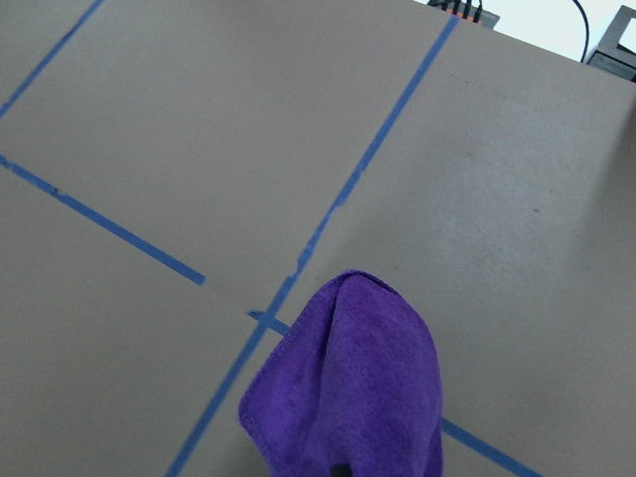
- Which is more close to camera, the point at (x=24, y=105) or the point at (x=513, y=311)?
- The point at (x=513, y=311).
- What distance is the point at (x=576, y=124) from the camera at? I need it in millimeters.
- 485 mm.
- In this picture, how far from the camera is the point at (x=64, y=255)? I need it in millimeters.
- 488 mm.
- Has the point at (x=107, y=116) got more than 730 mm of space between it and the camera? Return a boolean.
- False
